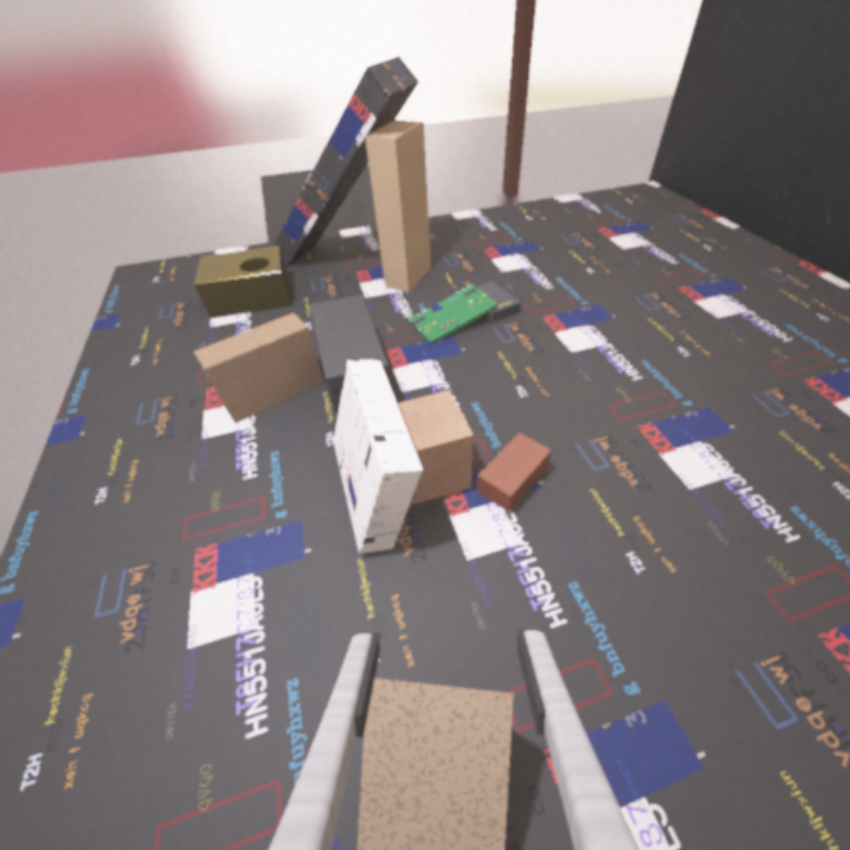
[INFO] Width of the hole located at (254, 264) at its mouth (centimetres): 3.3 cm
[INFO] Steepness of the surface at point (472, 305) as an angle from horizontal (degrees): 10°
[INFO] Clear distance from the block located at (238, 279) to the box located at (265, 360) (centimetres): 12.3 cm
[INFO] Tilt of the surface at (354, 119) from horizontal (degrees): 90°
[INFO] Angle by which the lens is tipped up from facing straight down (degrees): 43°
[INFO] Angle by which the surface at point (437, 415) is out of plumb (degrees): 90°
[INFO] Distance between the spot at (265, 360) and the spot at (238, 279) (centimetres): 16.8 cm
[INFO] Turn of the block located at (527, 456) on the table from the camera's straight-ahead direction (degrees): 45°
